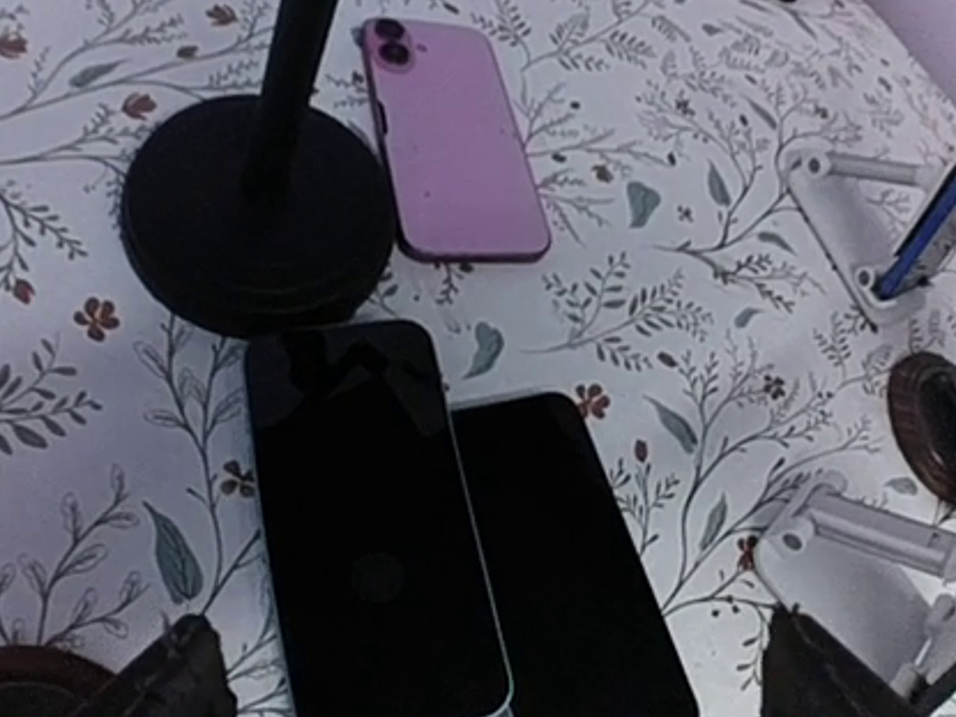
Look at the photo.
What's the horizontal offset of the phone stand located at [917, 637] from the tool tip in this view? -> 8in to the right
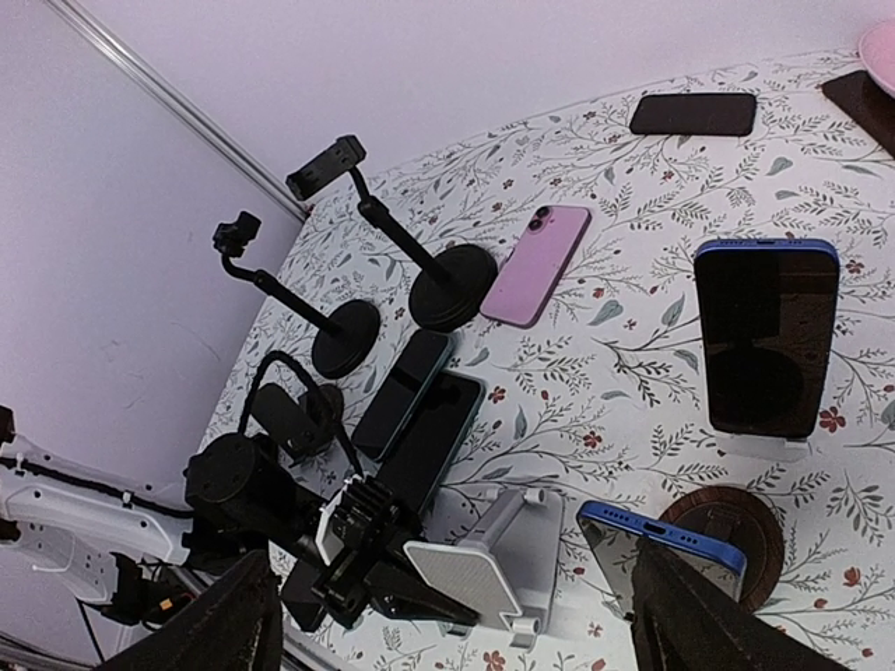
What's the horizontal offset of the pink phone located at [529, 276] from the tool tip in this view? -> 3in to the right
